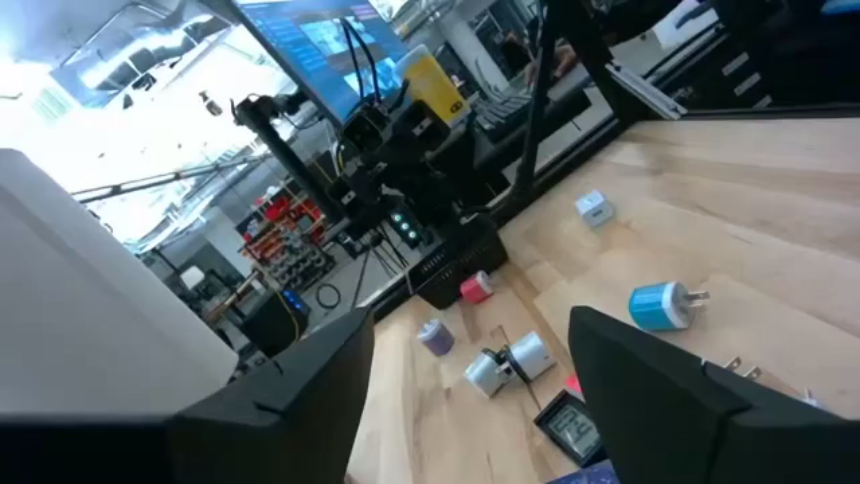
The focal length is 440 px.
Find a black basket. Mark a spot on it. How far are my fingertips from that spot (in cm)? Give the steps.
Where the fingertips would meet: pixel (474, 322), depth ~ 11.0 cm
Black basket: pixel (473, 253), depth ~ 61.3 cm
Forward = object depth - fingertip depth = 61.3 - 11.0 = 50.3 cm
Right of the fingertips ~ 4.6 cm
Down from the fingertips ~ -0.9 cm
Straight-line distance = sqrt(forward**2 + right**2 + down**2) = sqrt(50.3**2 + 4.6**2 + (-0.9)**2) = 50.5 cm
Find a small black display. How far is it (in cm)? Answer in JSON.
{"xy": [562, 421], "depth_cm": 30.5}
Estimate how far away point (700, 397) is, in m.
0.06
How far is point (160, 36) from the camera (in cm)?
342.5
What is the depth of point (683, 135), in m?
0.56
